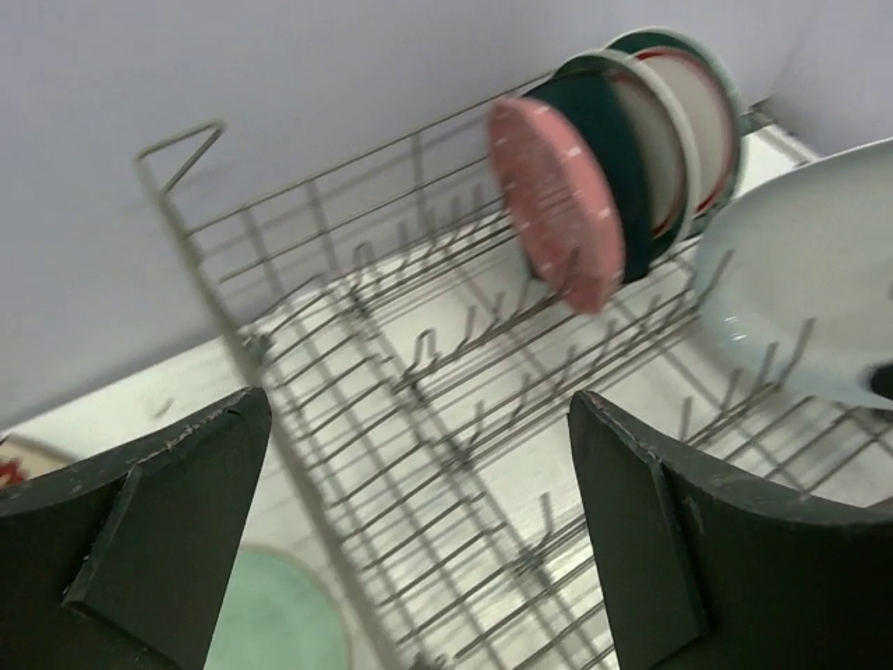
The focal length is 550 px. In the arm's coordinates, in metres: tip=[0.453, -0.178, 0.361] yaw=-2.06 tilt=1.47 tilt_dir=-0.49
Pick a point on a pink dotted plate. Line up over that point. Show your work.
Pink dotted plate: at (528, 164)
Where the gripper would land: (448, 599)
Error right in the image ≈ 0.077 m
Error up in the image ≈ 0.325 m
Image right, in the arm's axes = (cos(yaw), sin(yaw)) = (cos(-2.06), sin(-2.06)) = (-0.470, -0.883)
Image up, in the arm's axes = (-sin(yaw), cos(yaw)) = (0.883, -0.470)
Move = error right * image right + error up * image up = 0.077 * (-0.470, -0.883) + 0.325 * (0.883, -0.470) = (0.251, -0.221) m
Target = tip + move = (0.453, -0.178) + (0.251, -0.221) = (0.704, -0.399) m
Distance to move = sqrt(0.251^2 + (-0.221)^2) = 0.334 m
Lined up before moving (within 0.02 m)? 0.334 >= 0.02, so no
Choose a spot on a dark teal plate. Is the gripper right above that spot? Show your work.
Dark teal plate: at (583, 97)
Where the gripper would land: (448, 599)
Error right in the image ≈ 0.117 m
Error up in the image ≈ 0.334 m
Image right, in the arm's axes = (cos(yaw), sin(yaw)) = (cos(-2.06), sin(-2.06)) = (-0.470, -0.883)
Image up, in the arm's axes = (-sin(yaw), cos(yaw)) = (0.883, -0.470)
Move = error right * image right + error up * image up = 0.117 * (-0.470, -0.883) + 0.334 * (0.883, -0.470) = (0.240, -0.260) m
Target = tip + move = (0.453, -0.178) + (0.240, -0.260) = (0.693, -0.438) m
Distance to move = sqrt(0.240^2 + (-0.260)^2) = 0.354 m
Lined up (within 0.02 m)? 0.354 >= 0.02, so no
